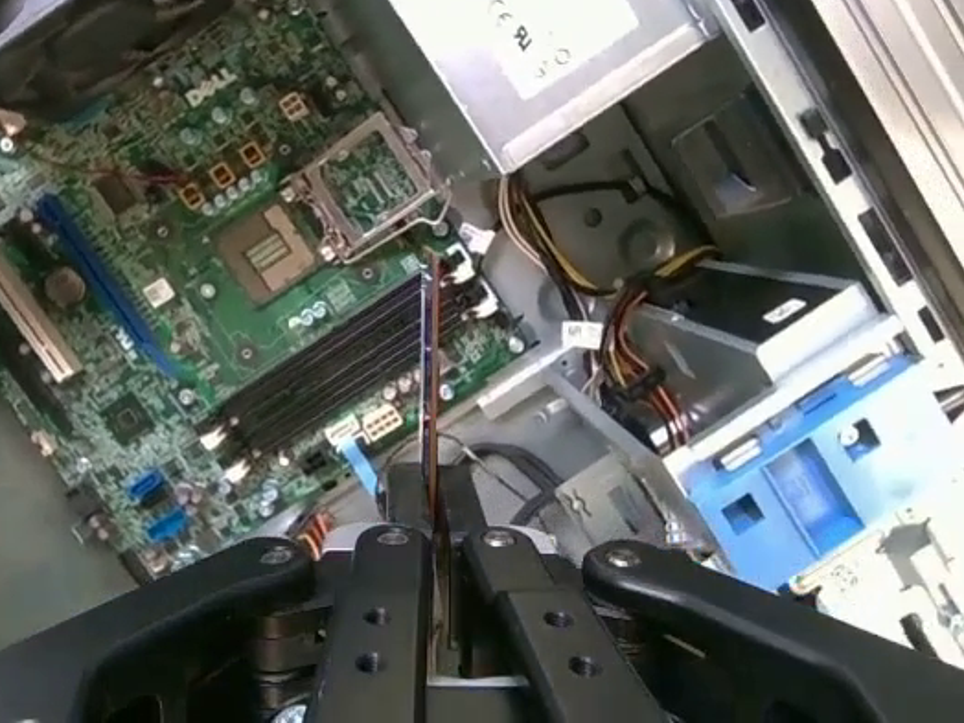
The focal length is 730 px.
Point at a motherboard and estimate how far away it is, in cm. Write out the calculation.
Pixel: (175, 271)
Edges: (18, 414), (420, 149)
Apparent span = √((420 - 18)² + (414 - 149)²) = 481 px
Physical span ≈ 24.9 cm
Depth = focal length · physical span / apparent span = 730 · 24.9 / 481 = 37.8 cm
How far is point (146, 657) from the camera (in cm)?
8.8
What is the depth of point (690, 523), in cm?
25.1
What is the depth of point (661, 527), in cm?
34.5
